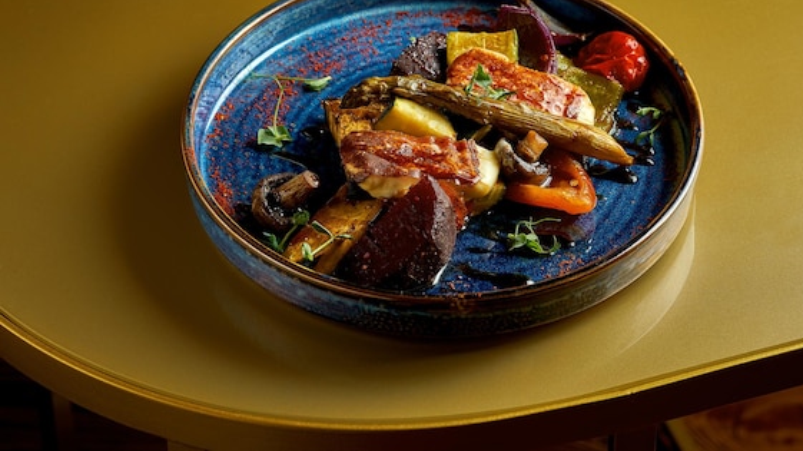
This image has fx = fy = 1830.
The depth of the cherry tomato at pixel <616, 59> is 0.903 metres.
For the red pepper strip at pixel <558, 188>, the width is 0.028 metres.
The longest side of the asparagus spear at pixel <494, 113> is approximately 0.134 metres.
